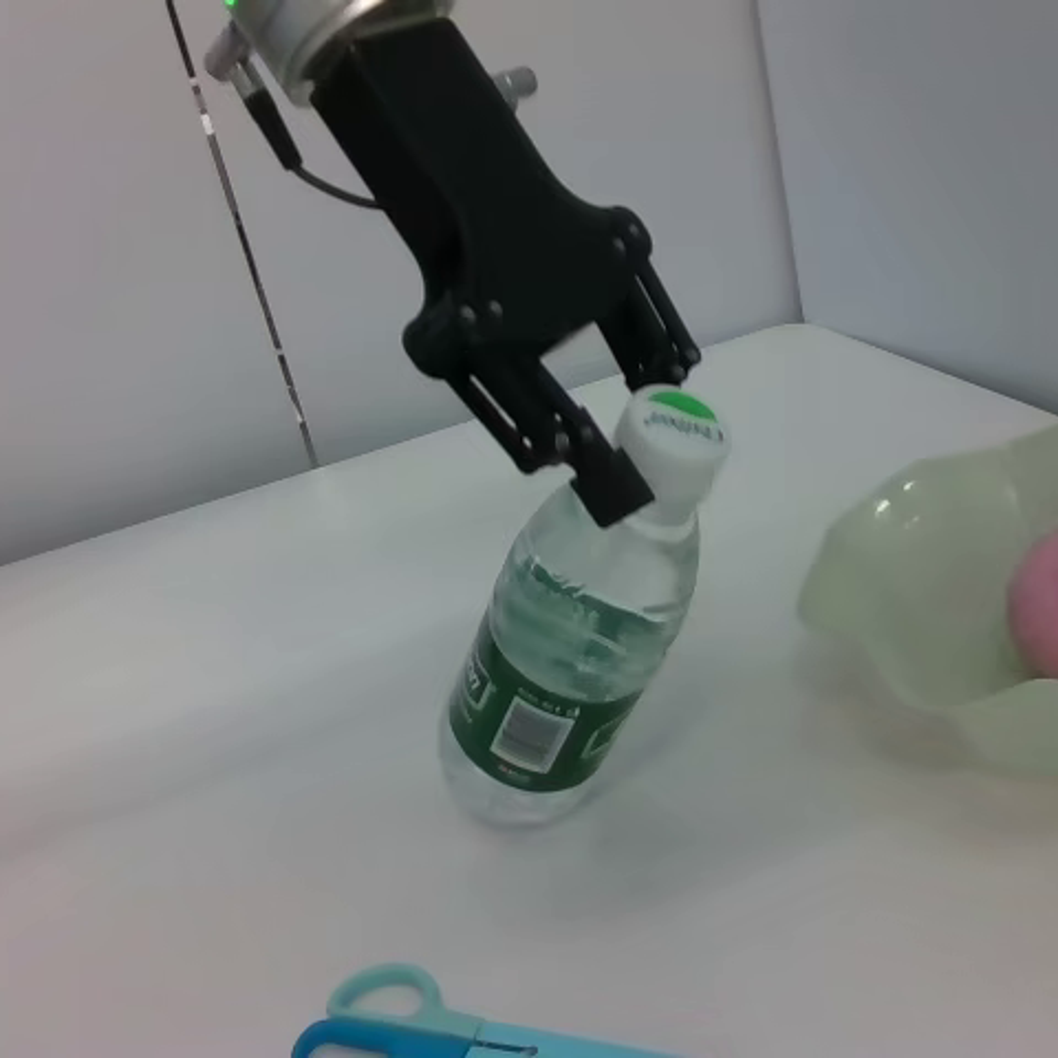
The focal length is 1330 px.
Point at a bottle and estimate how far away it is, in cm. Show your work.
Pixel: (589, 605)
Endpoints: (506, 563), (666, 651)
Size in the image = √((666 − 506)² + (651 − 563)²) = 183 px
Physical size ≈ 5.9 cm
Distance = focal length × physical size / size in the image = 1330 × 5.9 / 183 = 42.9 cm
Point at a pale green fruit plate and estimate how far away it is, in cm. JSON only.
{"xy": [913, 567], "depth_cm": 53.5}
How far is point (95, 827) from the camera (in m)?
0.539
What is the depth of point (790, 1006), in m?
0.386
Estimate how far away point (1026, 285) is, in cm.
72.1
